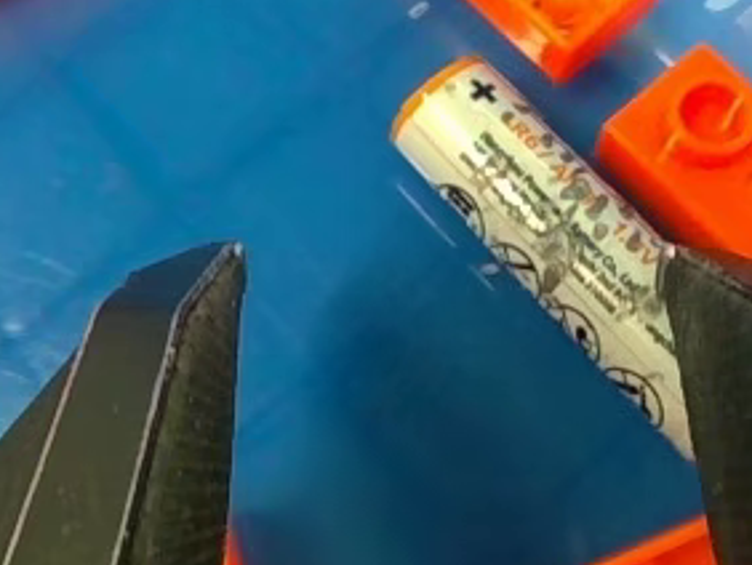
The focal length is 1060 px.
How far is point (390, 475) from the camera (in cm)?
12.2
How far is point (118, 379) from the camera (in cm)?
7.4
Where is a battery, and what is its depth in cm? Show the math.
Pixel: (548, 249)
Edge pixels: (534, 294), (629, 205)
Size in pixels = sqrt((629 - 534)^2 + (294 - 205)^2) = 130 px
Physical size: about 1.5 cm
Distance = focal length * physical size / size in pixels = 1060 * 1.5 / 130 = 12.2 cm
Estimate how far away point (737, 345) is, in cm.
8.4
